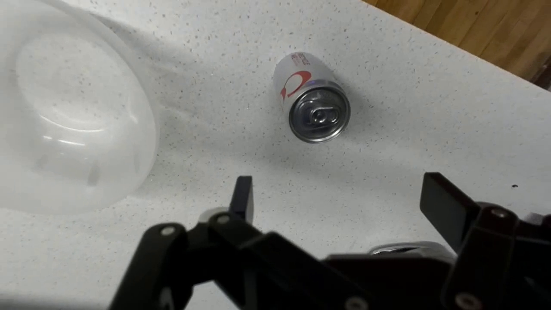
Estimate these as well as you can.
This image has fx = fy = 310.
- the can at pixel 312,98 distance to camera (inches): 10
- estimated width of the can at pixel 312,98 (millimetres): 51
